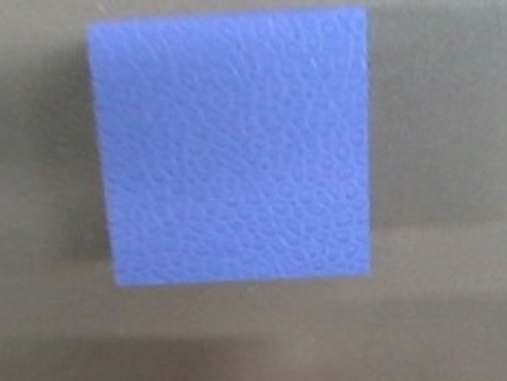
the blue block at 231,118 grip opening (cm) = 6
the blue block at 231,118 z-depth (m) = 0.18
